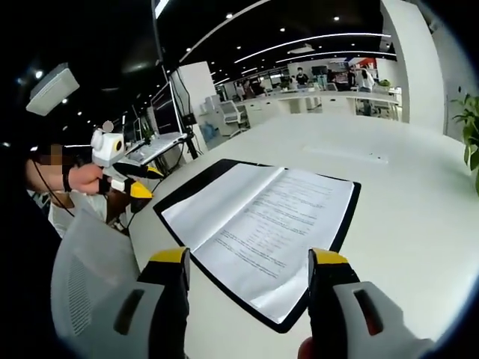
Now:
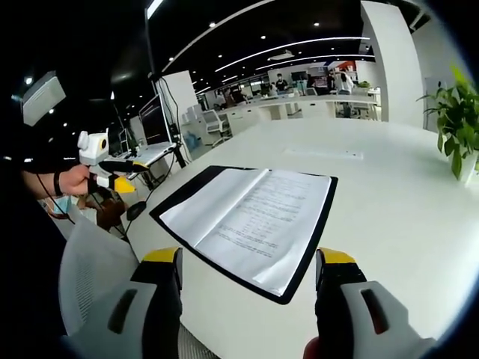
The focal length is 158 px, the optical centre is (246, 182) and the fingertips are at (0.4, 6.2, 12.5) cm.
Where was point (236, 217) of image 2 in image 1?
[242, 223]
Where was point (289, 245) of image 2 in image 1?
[298, 265]
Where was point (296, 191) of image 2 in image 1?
[313, 197]
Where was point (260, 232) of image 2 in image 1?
[266, 245]
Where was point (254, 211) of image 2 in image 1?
[263, 218]
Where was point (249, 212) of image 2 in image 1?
[257, 218]
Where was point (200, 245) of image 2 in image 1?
[199, 252]
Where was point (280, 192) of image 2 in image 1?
[295, 197]
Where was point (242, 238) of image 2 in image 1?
[246, 250]
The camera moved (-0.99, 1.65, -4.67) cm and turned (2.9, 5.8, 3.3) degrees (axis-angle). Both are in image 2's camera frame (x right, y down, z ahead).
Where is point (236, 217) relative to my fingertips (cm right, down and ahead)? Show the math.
In image 1: (242, 223)
Lens distortion: small
With the camera's turn undone = (242, 223) rotated by (-2.9, -5.8, -3.3) degrees = (228, 233)
Shift in y = 233 - 217 = 16 px
Pixels from centre = 233 - 182 = 51 px
Depth = (focal length * move down - pixels from centre * move ahead) / shift = (158 * 1.65 - 51 * (-4.67)) / 16 = (260.7 - (-238.17)) / 16 = 498.87 / 16 = 31.2 cm
Right of the camera = (x - centre x) * depth / focal length = (236 - 246) * 31.2 / 158 = -2.0 cm
Down from the camera = (y - centre y) * depth / focal length = (217 - 182) * 31.2 / 158 = 6.9 cm
Offset = (right, down, depth) - fingertips = (-2.0, 6.9, 31.2) - (0.4, 6.2, 12.5) = (-2.4, 0.7, 18.7) cm
Is that point where the fingertips would close? no
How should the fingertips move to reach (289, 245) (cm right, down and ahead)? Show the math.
In image 1: (298, 265)
Lens distortion: too large to triangulate
Estimated depth ~ 23.0 cm
Right of the camera ~ 6.8 cm
Down from the camera ~ 10.0 cm
Offset = (right, down, depth) - fingertips = (6.8, 10.0, 23.0) - (0.4, 6.2, 12.5) = (6.4, 3.8, 10.5) cm
Is that point where the fingertips would close? no
